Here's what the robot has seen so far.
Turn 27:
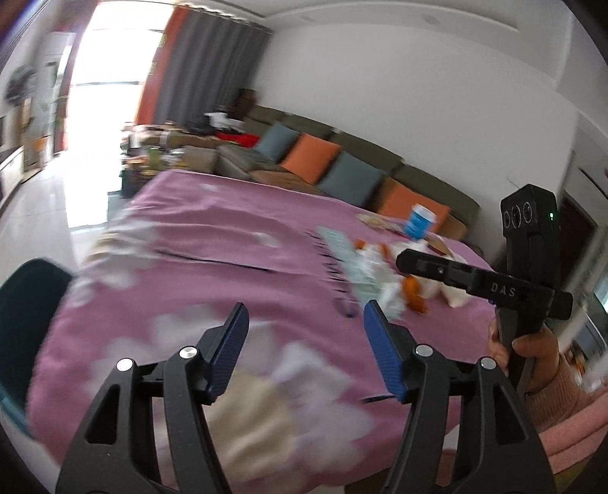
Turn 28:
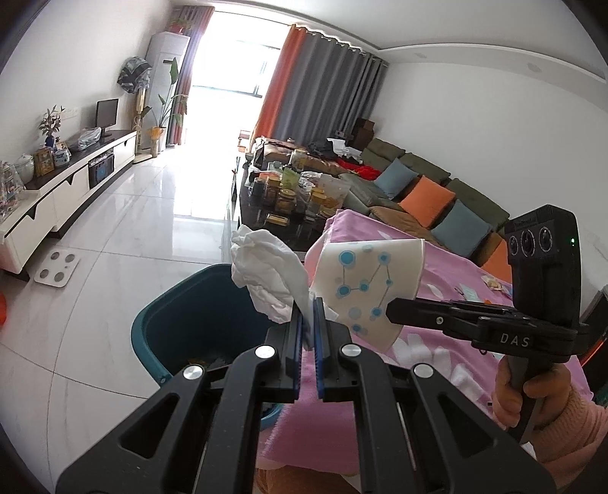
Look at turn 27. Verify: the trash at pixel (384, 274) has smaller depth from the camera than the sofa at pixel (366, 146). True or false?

True

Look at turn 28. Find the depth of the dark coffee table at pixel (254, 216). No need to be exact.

Roughly 1.14 metres from the viewpoint.

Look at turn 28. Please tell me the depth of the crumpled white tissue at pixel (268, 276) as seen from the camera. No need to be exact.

I'd say 0.12 metres.

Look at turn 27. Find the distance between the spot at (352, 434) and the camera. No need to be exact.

Approximately 0.13 metres.

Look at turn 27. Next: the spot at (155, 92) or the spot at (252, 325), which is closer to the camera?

The spot at (252, 325) sits closer.

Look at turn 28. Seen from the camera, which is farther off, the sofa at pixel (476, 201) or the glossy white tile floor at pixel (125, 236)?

The sofa is farther.

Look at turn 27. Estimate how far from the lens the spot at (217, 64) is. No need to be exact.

Looks like 2.61 metres.

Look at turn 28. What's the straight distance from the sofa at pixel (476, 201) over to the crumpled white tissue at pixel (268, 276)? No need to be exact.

About 2.17 metres.

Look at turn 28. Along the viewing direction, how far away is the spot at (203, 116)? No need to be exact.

Around 3.14 metres.

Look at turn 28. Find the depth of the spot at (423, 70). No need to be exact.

About 2.38 metres from the camera.

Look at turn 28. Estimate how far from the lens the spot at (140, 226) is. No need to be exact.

About 1.43 metres.

